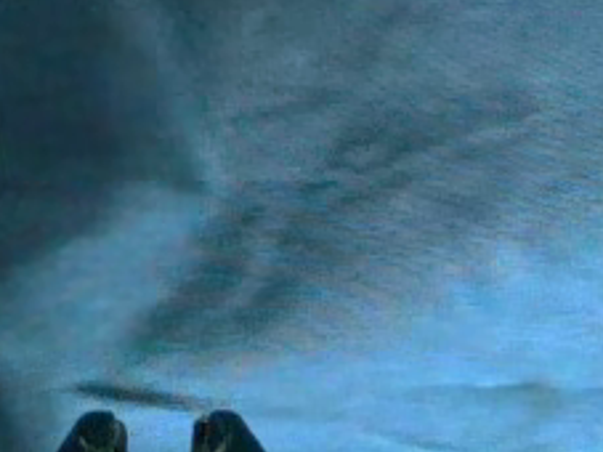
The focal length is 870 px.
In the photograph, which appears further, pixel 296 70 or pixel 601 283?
pixel 601 283

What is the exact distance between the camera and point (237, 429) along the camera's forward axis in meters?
0.087

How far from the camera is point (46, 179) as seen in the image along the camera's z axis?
12.5 centimetres

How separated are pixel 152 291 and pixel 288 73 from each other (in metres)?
0.041

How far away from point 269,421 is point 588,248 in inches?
2.35

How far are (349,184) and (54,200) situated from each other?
0.148 feet

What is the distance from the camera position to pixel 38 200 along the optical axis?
12.6 cm

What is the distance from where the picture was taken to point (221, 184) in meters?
0.131

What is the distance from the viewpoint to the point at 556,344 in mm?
157

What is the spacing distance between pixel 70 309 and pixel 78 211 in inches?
0.70

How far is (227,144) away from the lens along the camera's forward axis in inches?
5.07

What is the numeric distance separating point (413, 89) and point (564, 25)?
2.3cm

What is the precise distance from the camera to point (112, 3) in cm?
11.6

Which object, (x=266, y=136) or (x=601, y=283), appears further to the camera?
(x=601, y=283)

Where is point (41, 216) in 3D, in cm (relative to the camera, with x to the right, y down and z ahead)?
(-4.0, -0.1, 12.8)

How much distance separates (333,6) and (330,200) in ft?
0.100

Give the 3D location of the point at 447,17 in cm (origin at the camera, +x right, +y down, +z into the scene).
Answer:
(2.0, -3.0, 12.6)

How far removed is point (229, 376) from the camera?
0.147 meters

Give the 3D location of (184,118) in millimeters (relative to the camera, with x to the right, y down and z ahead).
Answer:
(-17, -16, 125)

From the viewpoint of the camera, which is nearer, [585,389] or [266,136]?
[266,136]

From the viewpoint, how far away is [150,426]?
0.487 ft
